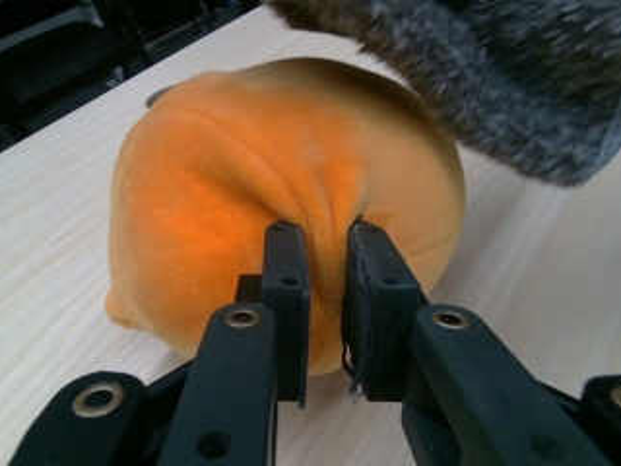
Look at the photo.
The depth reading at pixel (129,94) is 16.2 inches.
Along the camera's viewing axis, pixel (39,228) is 10.9 inches out.
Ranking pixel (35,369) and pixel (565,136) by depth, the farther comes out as pixel (35,369).
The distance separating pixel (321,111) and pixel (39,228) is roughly 10.1 inches.
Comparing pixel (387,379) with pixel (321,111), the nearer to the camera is pixel (387,379).
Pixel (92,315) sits 8.5 inches from the camera.
